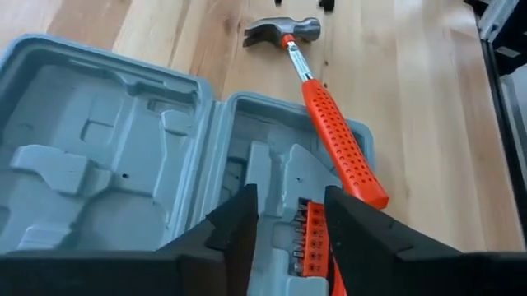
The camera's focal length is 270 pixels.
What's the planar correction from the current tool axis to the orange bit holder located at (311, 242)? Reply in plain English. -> You point straight at the orange bit holder located at (311, 242) after moving 20 mm right and 62 mm down.
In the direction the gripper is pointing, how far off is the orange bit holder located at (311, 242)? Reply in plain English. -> Measured along the approach axis, the fingertips are short of the orange bit holder located at (311, 242) by 48 mm.
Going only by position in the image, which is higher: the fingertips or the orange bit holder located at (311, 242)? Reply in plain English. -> The fingertips are higher in the image.
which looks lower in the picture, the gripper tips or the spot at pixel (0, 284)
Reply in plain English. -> The spot at pixel (0, 284) is lower in the picture.
